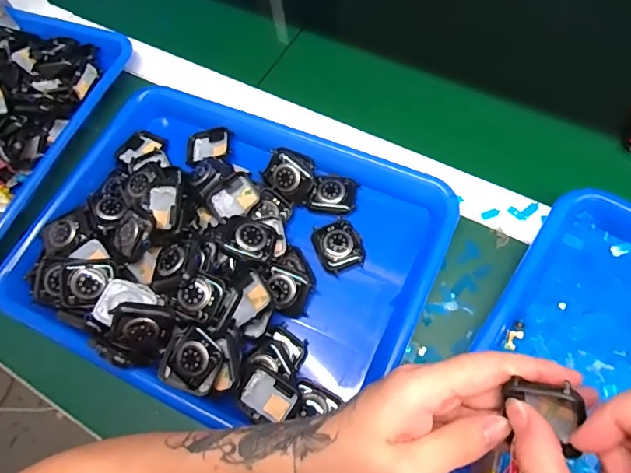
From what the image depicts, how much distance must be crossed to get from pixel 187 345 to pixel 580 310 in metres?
0.297

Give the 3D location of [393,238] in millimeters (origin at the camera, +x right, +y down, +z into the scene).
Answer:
(66, 2, 395)

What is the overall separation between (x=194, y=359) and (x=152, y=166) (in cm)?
17.8

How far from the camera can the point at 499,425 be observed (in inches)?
9.36

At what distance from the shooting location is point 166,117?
18.36 inches

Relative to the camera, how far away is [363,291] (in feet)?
1.248

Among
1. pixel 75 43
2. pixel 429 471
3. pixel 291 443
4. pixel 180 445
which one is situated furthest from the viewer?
pixel 75 43

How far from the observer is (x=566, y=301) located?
0.357 metres

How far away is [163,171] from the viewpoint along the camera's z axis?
41.2cm

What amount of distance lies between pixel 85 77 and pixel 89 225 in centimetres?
18.8

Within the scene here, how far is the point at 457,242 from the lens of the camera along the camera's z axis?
1.291 ft

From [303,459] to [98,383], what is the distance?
0.489m

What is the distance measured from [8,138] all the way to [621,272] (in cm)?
54.5

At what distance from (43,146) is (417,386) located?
41.2 cm

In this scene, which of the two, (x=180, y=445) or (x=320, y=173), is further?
(x=320, y=173)

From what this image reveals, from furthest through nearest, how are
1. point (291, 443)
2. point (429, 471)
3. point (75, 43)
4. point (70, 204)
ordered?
point (75, 43)
point (70, 204)
point (291, 443)
point (429, 471)

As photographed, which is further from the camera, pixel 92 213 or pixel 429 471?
pixel 92 213

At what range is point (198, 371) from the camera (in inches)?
13.21

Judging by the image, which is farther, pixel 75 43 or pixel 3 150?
pixel 75 43

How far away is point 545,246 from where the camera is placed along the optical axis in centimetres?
35.6

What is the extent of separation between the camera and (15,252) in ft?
1.301

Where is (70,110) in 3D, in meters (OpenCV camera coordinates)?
(-0.246, -0.127, 0.464)

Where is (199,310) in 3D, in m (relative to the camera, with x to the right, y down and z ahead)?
(-0.086, 0.055, 0.343)
